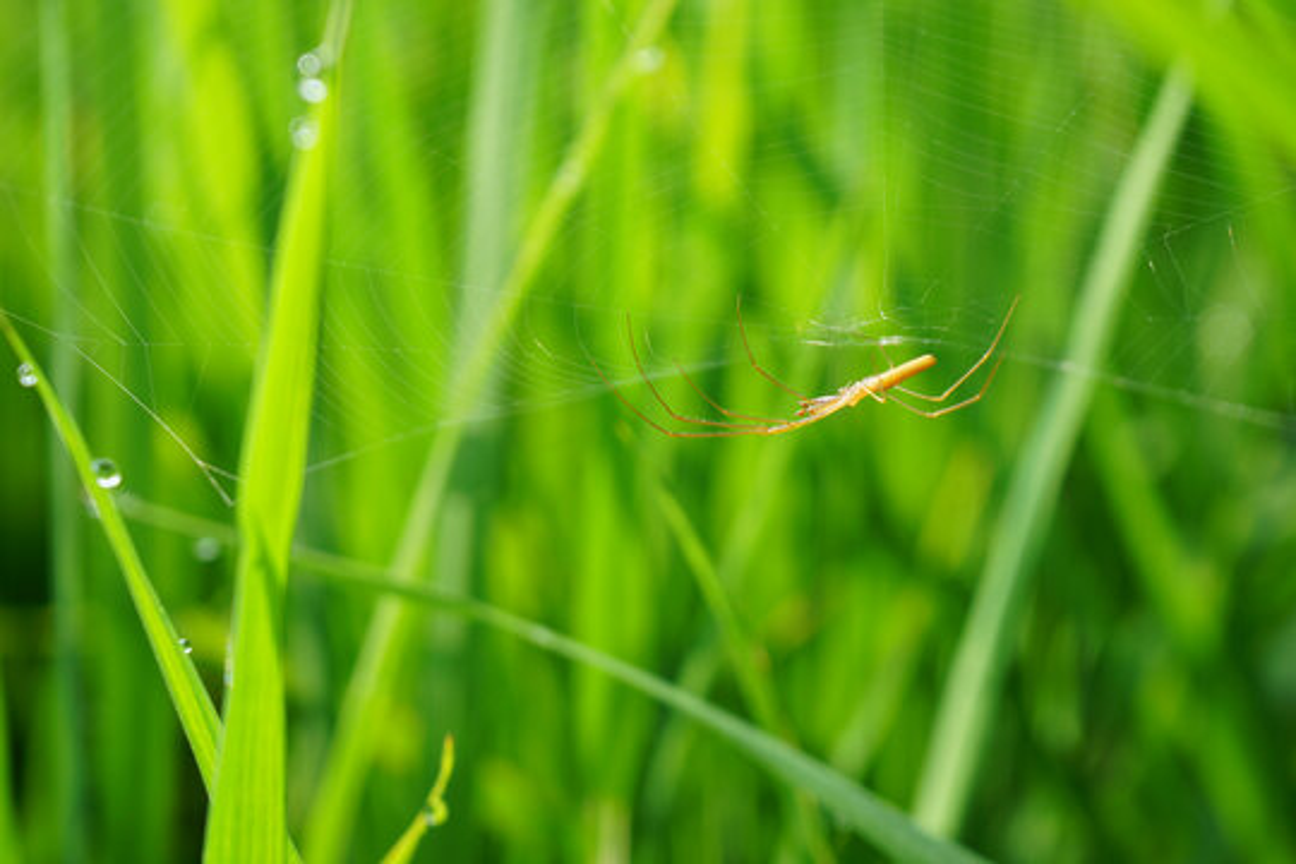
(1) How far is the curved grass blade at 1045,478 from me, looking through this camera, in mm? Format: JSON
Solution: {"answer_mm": 233}
